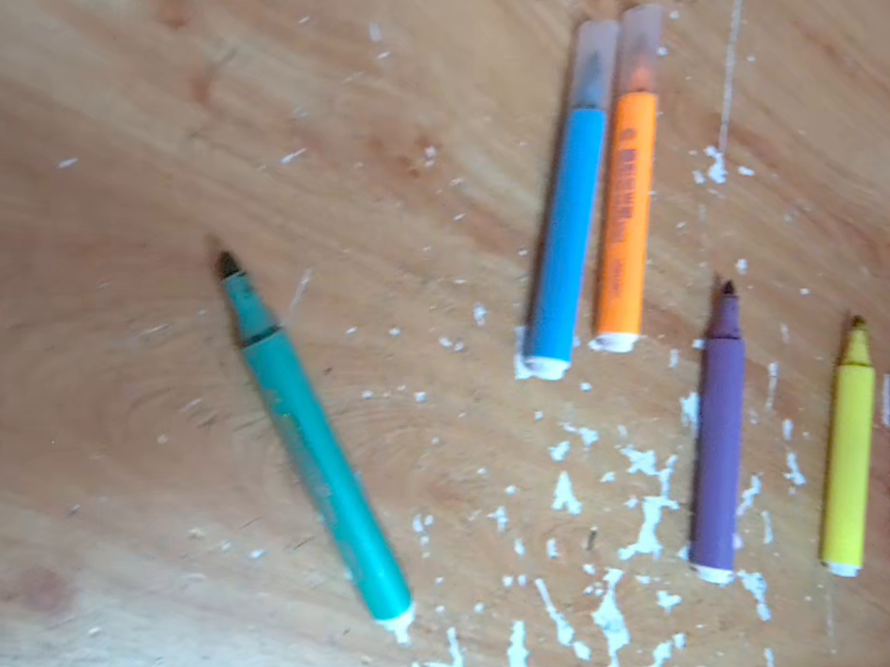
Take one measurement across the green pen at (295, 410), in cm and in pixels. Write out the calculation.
Real size ~ 11.9 cm
Edges: (220, 257), (397, 618)
Apparent size = sqrt((397 - 220)**2 + (618 - 257)**2) = 402 px
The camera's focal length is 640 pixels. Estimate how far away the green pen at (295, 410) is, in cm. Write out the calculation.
Distance from the camera = focal length * real size / apparent size = 640 * 11.9 / 402 = 18.9 cm
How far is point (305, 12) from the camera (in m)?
0.21
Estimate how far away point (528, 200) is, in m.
0.25
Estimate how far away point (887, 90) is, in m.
0.36
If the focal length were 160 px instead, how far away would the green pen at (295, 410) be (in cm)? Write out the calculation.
Distance from the camera = focal length * real size / apparent size = 160 * 11.9 / 402 = 4.7 cm
